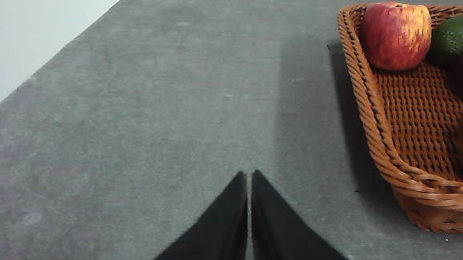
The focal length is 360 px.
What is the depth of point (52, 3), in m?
0.75
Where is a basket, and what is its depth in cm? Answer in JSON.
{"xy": [410, 109], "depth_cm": 33.4}
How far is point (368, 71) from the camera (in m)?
0.31
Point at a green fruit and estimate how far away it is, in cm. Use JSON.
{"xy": [460, 31], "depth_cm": 36.9}
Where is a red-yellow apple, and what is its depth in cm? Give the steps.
Location: (396, 29)
Opposite edges: (395, 2), (395, 70)
Size in the image = 70 − 2 = 68 px
Actual size ≈ 6.9 cm
Distance from the camera = focal length × actual size / size in the image = 360 × 6.9 / 68 = 36.5 cm
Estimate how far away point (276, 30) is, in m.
0.52
